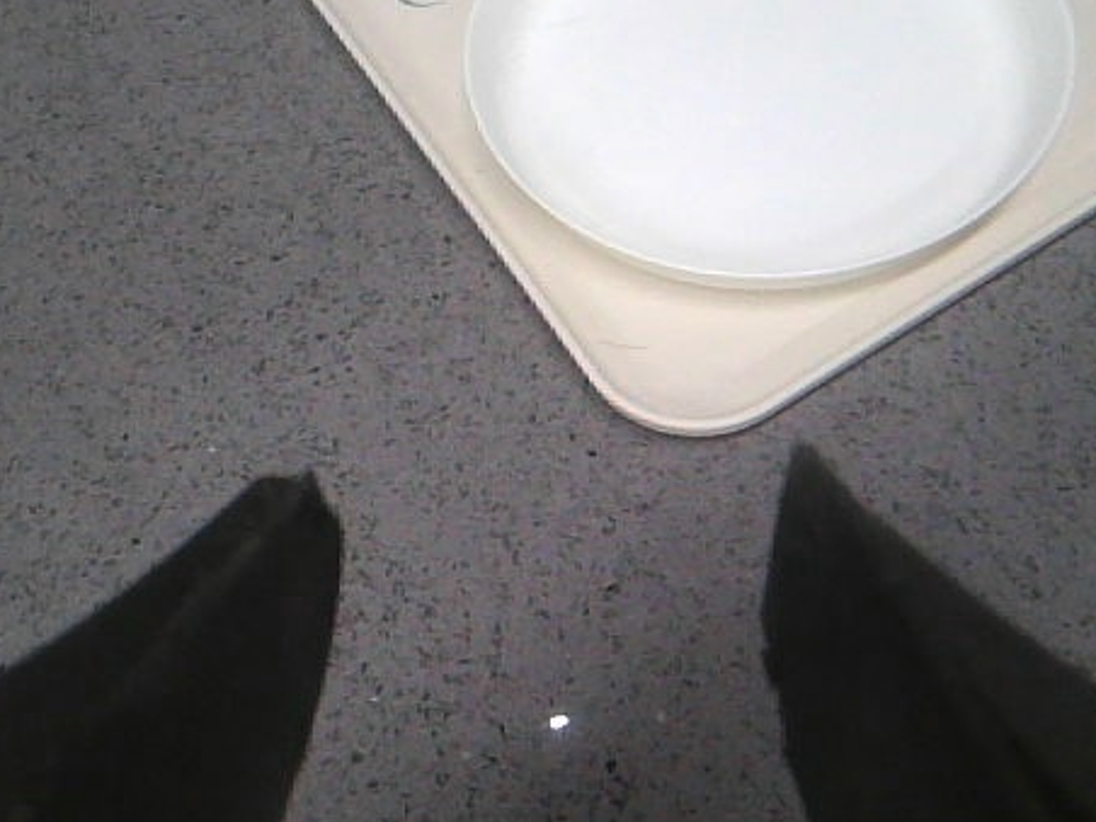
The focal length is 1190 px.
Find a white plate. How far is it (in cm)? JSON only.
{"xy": [769, 64], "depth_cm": 38.3}
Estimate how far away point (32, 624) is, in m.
0.310
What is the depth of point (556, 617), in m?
0.296
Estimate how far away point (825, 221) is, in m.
0.347
